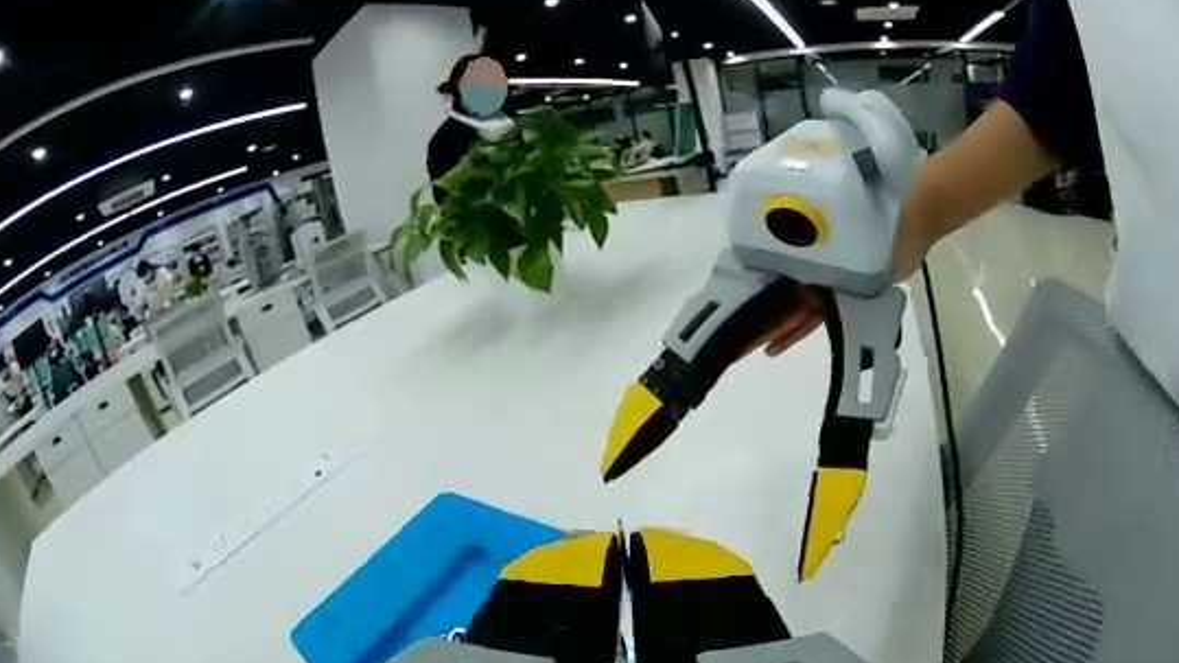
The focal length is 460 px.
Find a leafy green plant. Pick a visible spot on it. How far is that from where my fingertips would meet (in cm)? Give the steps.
Where the fingertips would meet: at (634, 540), depth ~ 11.6 cm
Leafy green plant: at (521, 189), depth ~ 62.4 cm
Forward = object depth - fingertip depth = 62.4 - 11.6 = 50.8 cm
Right of the fingertips ~ -14.5 cm
Down from the fingertips ~ -25.0 cm
Total distance = sqrt(forward**2 + right**2 + down**2) = sqrt(50.8**2 + (-14.5)**2 + (-25.0)**2) = 58.4 cm
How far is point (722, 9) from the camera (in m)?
4.343
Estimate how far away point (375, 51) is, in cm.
252.2
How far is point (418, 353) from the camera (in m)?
0.740
